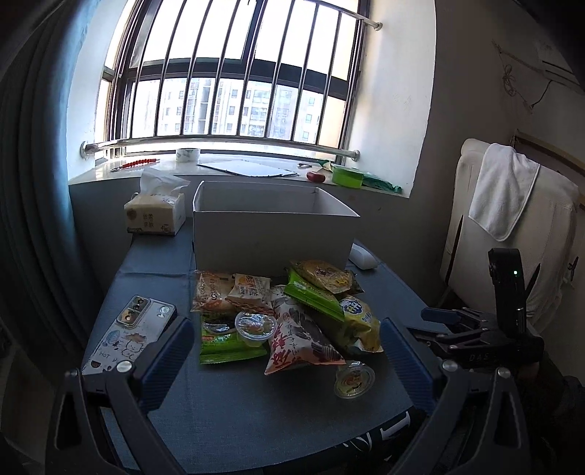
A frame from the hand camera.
I'm wondering how far the blue-clothed table at x=256, y=421 is from pixel x=154, y=178.
=> It's about 0.538 m.
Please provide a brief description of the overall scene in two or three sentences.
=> The photo shows a table with a dark blue covering in a room, viewed past dark gripper parts at the lower edge. A pile of colourful packets lies in front of an open grey box, with other items around it. Behind the table is a tall window with bars, and buildings are visible outside.
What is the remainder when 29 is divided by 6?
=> The remainder is 5.
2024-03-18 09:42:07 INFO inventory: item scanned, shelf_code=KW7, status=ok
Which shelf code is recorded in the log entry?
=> The recorded shelf code is KW7.
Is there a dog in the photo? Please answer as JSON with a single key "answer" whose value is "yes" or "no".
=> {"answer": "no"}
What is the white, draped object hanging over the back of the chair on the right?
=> It is a white cloth that resembles a towel.
